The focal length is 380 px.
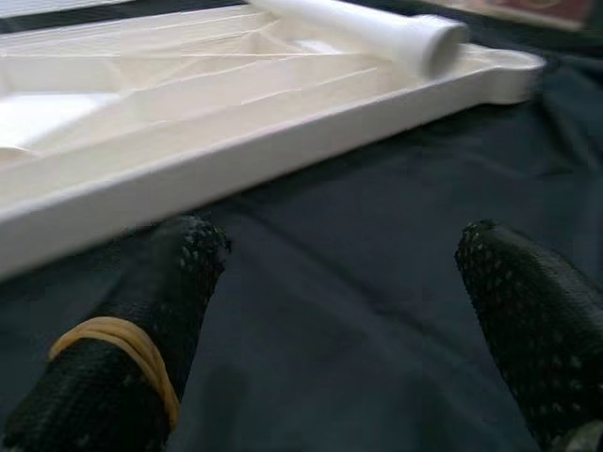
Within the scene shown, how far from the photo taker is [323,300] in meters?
0.16

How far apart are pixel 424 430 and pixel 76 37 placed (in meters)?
0.37

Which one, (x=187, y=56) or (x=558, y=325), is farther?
(x=187, y=56)

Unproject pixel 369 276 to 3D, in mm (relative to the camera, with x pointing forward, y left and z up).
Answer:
(170, -30, -25)

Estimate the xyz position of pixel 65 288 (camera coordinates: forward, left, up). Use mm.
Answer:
(159, 100, -29)

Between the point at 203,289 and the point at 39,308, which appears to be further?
the point at 39,308

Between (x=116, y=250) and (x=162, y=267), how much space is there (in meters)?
0.12

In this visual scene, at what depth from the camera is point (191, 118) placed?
0.20 metres

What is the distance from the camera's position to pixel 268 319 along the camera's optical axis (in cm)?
15.1

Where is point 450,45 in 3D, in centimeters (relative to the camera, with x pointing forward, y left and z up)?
(25.6, -10.0, 11.9)

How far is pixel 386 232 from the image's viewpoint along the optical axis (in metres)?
0.19

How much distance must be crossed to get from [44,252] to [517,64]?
12.26 inches

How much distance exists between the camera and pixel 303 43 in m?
0.35

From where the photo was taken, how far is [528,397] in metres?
0.07

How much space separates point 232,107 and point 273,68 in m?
0.06

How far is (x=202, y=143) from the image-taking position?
0.20 meters

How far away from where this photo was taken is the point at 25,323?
0.480 ft

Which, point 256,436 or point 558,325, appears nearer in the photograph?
point 558,325

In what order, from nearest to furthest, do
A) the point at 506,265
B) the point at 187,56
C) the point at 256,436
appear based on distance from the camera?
the point at 506,265 → the point at 256,436 → the point at 187,56

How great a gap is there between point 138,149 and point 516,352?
17.5cm

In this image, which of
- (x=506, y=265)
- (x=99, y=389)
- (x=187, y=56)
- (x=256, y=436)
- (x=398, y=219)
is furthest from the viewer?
(x=187, y=56)

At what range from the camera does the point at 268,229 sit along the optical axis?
0.19 metres

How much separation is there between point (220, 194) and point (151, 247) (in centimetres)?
12.3
